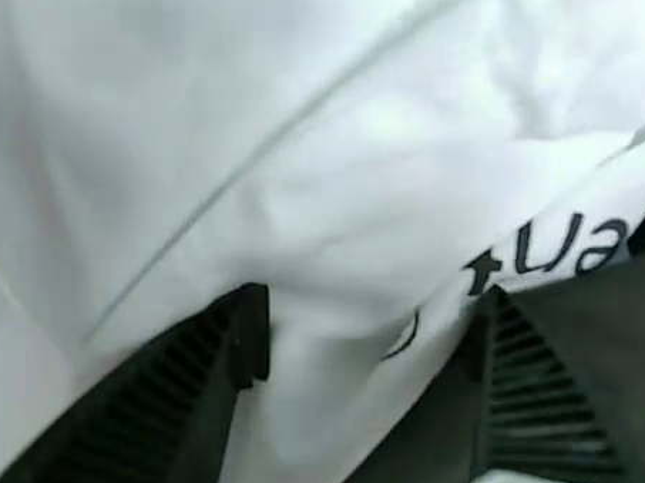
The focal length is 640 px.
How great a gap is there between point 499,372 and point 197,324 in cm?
5.4

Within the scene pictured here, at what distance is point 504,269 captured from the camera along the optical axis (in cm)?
14.2

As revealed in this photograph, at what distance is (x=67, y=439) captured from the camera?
89 mm

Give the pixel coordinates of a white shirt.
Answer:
(244, 86)

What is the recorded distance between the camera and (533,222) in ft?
0.454

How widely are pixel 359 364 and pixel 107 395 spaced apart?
0.214 ft

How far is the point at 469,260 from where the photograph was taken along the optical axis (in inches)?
5.47

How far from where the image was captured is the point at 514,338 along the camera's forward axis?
111 millimetres

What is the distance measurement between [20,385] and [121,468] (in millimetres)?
106

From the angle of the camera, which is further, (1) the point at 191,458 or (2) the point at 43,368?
(2) the point at 43,368

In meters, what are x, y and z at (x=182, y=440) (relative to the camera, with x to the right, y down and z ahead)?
(-0.020, 0.028, 0.093)

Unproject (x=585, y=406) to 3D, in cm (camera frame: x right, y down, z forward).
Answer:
(3.8, 2.4, 9.7)

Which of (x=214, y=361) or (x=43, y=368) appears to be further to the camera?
(x=43, y=368)

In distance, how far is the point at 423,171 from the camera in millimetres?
133

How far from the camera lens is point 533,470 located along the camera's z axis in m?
0.086

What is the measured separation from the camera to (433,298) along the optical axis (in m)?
0.143

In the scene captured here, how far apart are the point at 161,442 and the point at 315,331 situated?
0.056 m
